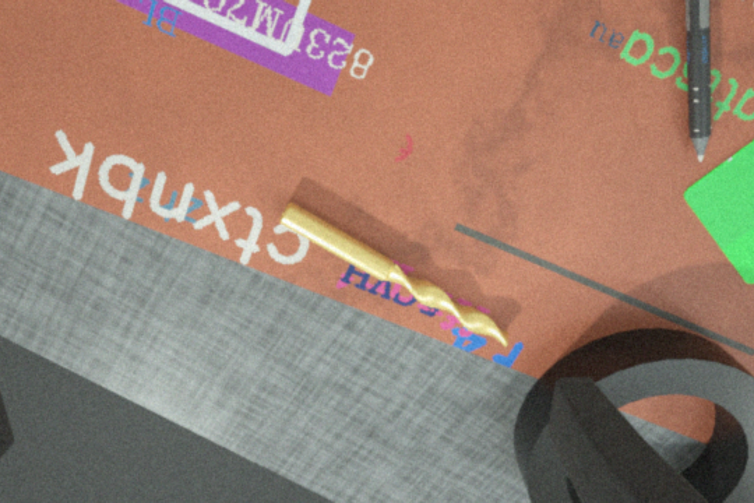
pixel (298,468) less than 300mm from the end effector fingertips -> yes
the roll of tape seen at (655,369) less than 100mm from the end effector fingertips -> no
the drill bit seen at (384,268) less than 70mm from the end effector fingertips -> no
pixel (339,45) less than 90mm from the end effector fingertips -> no
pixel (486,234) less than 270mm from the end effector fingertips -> yes
